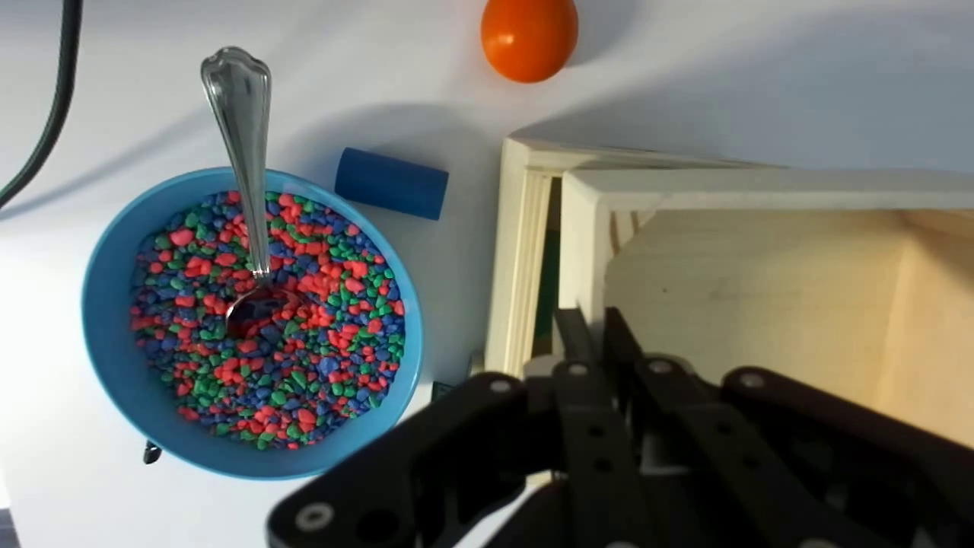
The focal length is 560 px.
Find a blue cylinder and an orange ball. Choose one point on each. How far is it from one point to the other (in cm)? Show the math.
Blue cylinder: pixel (393, 182), depth ≈ 31.2 cm
Orange ball: pixel (529, 39), depth ≈ 28.1 cm
Gap in the image plane ≈ 10.0 cm
Depth gap = 31.2 - 28.1 = 3.1 cm
Distance = √(gap in the image plane² + depth gap²) = √(10.0² + 3.1²) = 10.5 cm
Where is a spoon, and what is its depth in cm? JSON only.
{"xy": [241, 138], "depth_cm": 22.8}
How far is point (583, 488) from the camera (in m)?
0.083
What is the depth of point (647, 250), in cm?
21.1
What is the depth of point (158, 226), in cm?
29.5
